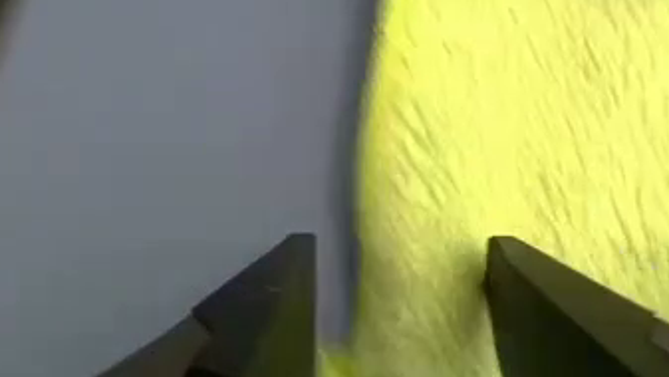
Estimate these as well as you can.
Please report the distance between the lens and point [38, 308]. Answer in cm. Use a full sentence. Relative to the camera, point [38, 308] sits at a depth of 10.1 cm.
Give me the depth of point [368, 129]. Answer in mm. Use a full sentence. From the viewpoint of this photo, point [368, 129] is 121 mm away.
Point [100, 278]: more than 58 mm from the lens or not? yes
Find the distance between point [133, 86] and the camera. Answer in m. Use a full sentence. Point [133, 86] lies at roughly 0.117 m from the camera.
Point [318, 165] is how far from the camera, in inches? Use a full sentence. In camera coordinates, point [318, 165] has a depth of 4.6 in.
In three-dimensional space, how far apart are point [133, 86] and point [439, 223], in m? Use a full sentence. The Euclidean distance from point [133, 86] to point [439, 223] measures 0.061 m.
